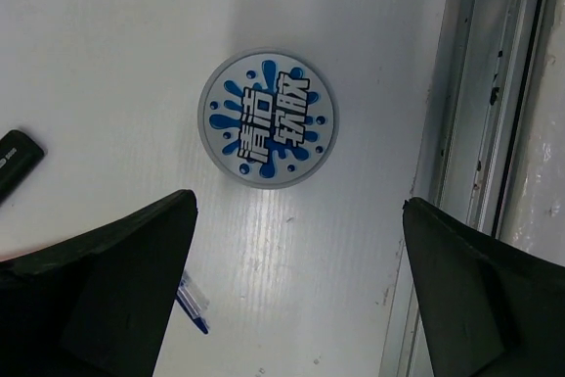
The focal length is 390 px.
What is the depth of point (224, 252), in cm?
25.4
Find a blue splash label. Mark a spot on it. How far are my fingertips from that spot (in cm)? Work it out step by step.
Where the fingertips would meet: at (297, 203), depth ≈ 14.9 cm
Blue splash label: at (268, 112), depth ≈ 16.9 cm
Forward = object depth - fingertip depth = 16.9 - 14.9 = 2.0 cm
Right of the fingertips ≈ -1.4 cm
Down from the fingertips ≈ -3.8 cm
Total distance = √(forward² + right² + down²) = √(2.0² + (-1.4)² + (-3.8)²) = 4.5 cm
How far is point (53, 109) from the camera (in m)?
0.239
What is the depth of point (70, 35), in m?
0.232
